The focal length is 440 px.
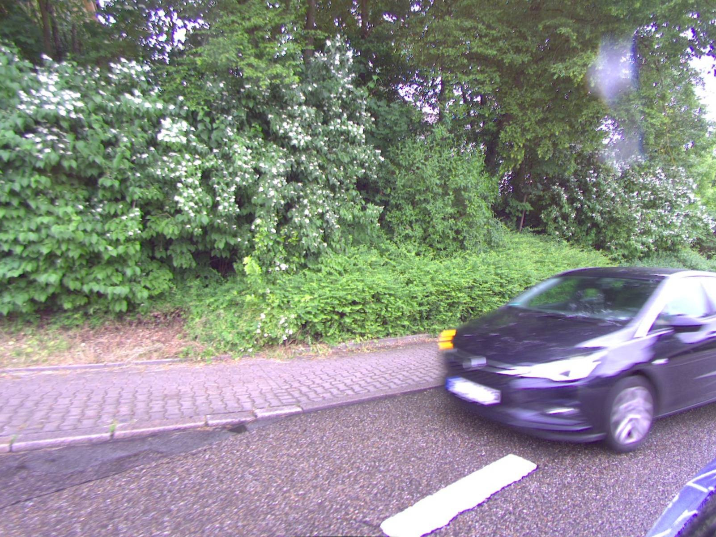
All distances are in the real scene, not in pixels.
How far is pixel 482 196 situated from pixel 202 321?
6373 millimetres

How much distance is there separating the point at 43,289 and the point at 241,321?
8.39 ft

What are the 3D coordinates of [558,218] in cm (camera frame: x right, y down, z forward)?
(570, -137, 1284)

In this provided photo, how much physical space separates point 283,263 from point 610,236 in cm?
973

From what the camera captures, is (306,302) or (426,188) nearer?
(306,302)

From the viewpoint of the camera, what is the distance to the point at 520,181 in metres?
15.6

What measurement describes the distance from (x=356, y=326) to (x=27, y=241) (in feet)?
15.0

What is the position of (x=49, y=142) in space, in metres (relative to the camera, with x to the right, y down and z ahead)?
(-3.69, -1.44, 5.17)

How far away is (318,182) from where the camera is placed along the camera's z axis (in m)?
7.53

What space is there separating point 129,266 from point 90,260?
618 mm

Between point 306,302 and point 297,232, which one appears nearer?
point 306,302

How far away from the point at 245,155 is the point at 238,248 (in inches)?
58.7

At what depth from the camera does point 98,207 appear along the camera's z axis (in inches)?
226

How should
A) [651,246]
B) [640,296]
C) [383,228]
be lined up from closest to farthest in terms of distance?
1. [640,296]
2. [383,228]
3. [651,246]

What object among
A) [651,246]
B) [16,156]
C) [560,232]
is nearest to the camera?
[16,156]

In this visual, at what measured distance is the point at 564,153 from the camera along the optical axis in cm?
1171

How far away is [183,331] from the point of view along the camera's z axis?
6.27 m

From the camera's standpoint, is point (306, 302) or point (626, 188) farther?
point (626, 188)

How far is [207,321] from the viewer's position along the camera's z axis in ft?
20.7

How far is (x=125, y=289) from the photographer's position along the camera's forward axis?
5.92 m

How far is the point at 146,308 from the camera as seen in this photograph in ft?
20.6

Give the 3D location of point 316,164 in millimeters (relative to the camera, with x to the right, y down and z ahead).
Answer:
(-673, -1606, 7090)

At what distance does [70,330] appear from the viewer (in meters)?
5.91
